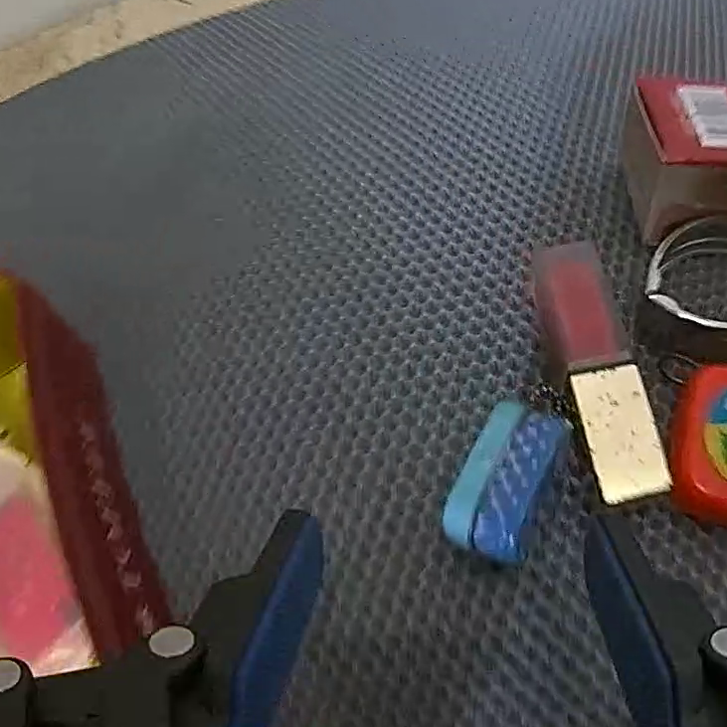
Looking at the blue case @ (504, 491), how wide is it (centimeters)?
2.2 cm
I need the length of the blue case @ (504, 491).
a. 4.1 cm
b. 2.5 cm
a
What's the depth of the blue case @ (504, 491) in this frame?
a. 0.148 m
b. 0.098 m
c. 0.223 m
a
